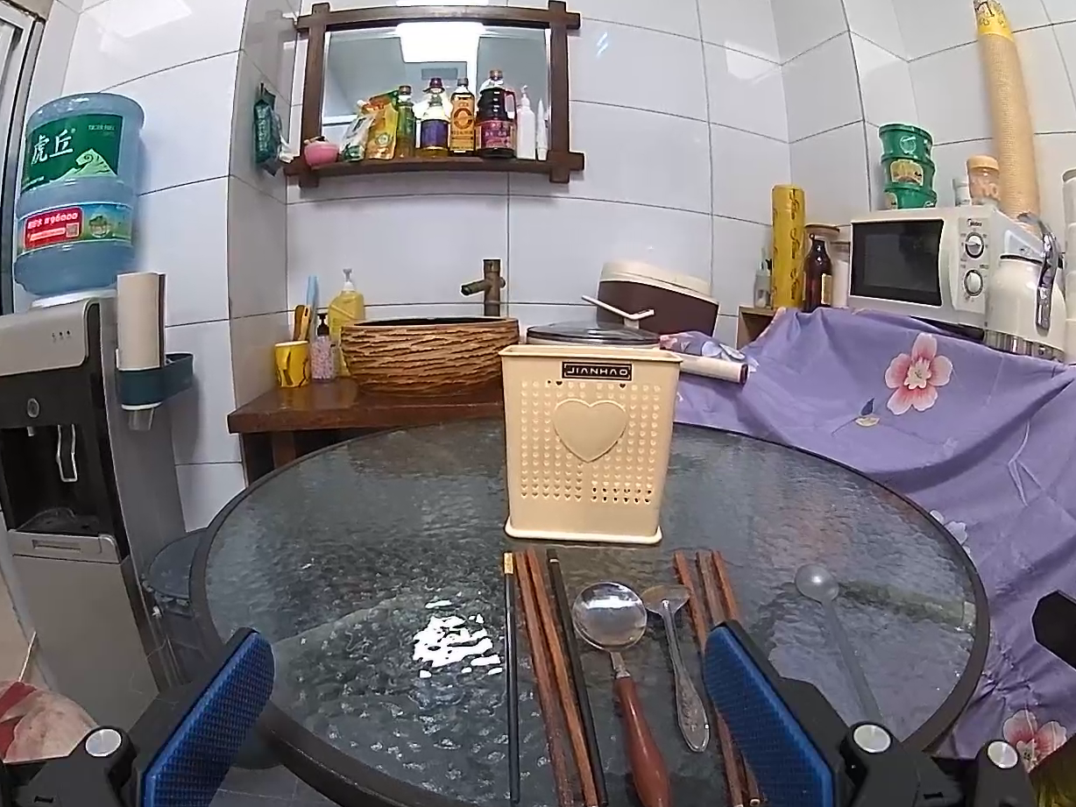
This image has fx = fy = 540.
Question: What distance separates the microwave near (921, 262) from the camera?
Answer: Somewhere near 78.8cm.

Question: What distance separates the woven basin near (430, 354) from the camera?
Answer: Somewhere near 99.3cm.

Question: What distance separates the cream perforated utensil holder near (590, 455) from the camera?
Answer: Somewhere near 42.4cm.

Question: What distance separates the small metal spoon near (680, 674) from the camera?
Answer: Somewhere near 27.4cm.

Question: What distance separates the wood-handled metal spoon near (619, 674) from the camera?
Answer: Somewhere near 27.4cm.

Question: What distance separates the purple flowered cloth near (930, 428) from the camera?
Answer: Somewhere near 68.4cm.

